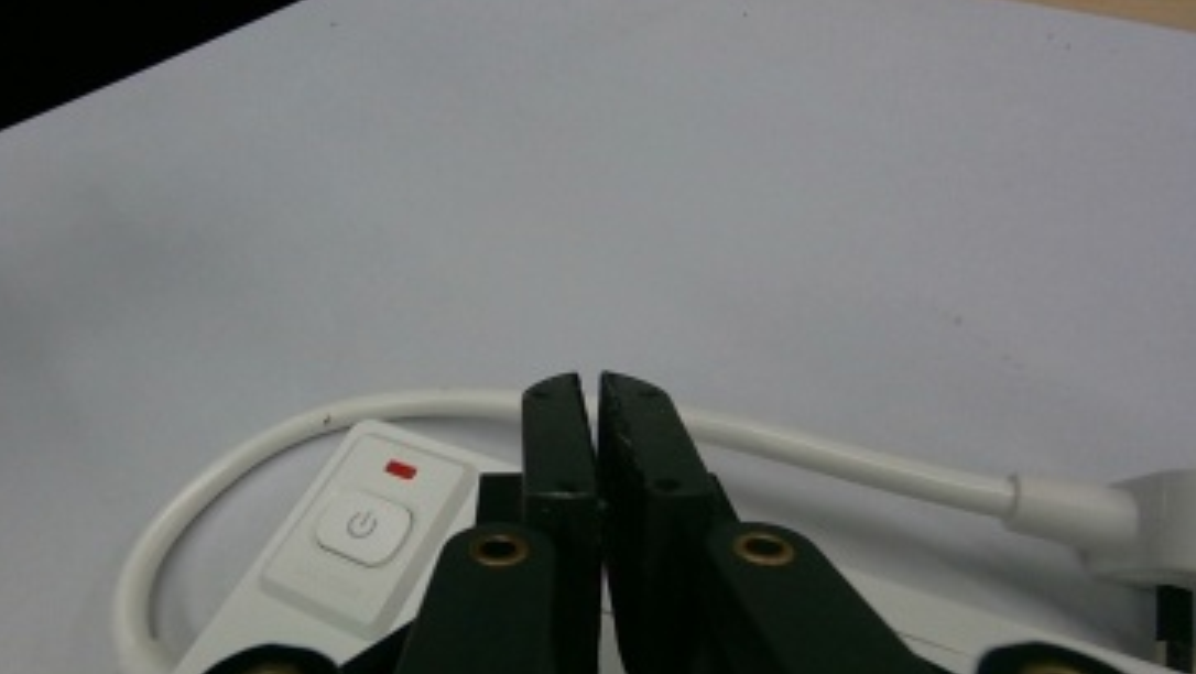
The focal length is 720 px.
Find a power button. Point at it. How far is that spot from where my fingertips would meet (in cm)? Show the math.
Where the fingertips would meet: pixel (584, 428), depth ~ 11.2 cm
Power button: pixel (365, 526), depth ~ 13.4 cm
Forward = object depth - fingertip depth = 13.4 - 11.2 = 2.2 cm
Right of the fingertips ~ -3.9 cm
Down from the fingertips ~ 2.0 cm
Distance = sqrt(forward**2 + right**2 + down**2) = sqrt(2.2**2 + (-3.9)**2 + 2.0**2) = 4.9 cm
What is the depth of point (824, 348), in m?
0.18
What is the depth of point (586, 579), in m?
0.08
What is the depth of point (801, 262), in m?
0.20
